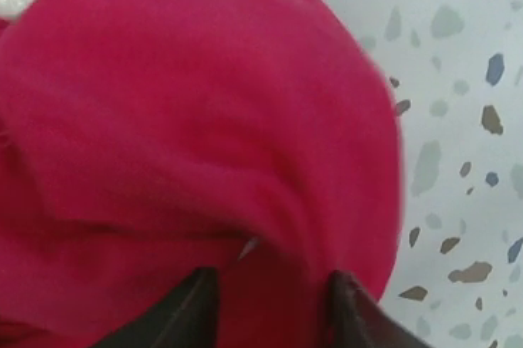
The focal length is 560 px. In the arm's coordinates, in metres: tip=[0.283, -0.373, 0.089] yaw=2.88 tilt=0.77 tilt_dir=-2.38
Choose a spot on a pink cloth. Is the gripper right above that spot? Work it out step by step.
Pink cloth: pixel (124, 141)
Spot straight below the gripper: (272, 280)
Gap right in the image ≈ -0.035 m
Gap up in the image ≈ 0.038 m
Image right, in the arm's axes = (cos(yaw), sin(yaw)) = (cos(2.88), sin(2.88)) = (-0.966, 0.259)
Image up, in the arm's axes = (-sin(yaw), cos(yaw)) = (-0.259, -0.966)
Move = gap right × image right + gap up × image up = -0.035 × (-0.966, 0.259) + 0.038 × (-0.259, -0.966) = (0.024, -0.046) m
Target = tip + move = (0.283, -0.373) + (0.024, -0.046) = (0.307, -0.419) m
Distance to move = √(0.024² + (-0.046)²) = 0.052 m
Lined up (within 0.02 m)? 0.052 ≥ 0.02, so no
